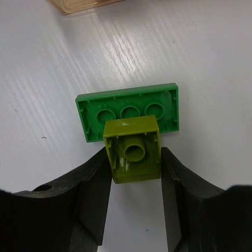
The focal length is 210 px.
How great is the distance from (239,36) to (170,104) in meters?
0.07

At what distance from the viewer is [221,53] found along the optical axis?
0.14m

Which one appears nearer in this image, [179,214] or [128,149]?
[179,214]

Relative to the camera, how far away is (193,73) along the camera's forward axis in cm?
14.3

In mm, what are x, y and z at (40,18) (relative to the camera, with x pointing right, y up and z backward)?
(-58, 73, -145)

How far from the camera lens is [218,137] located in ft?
0.49

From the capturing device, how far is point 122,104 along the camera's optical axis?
13.4 centimetres

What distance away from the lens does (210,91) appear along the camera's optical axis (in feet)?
0.47

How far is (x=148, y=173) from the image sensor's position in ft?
0.43

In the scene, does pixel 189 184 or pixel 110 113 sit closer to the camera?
pixel 189 184

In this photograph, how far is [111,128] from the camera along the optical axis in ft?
0.41

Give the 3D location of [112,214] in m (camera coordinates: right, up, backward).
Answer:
(-0.011, -0.070, -0.165)

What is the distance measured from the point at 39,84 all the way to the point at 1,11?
53 millimetres

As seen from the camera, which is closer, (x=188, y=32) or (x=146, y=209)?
(x=188, y=32)

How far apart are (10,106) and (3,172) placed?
0.168 feet

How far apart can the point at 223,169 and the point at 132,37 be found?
0.12 m

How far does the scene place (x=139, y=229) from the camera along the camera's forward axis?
16.5cm
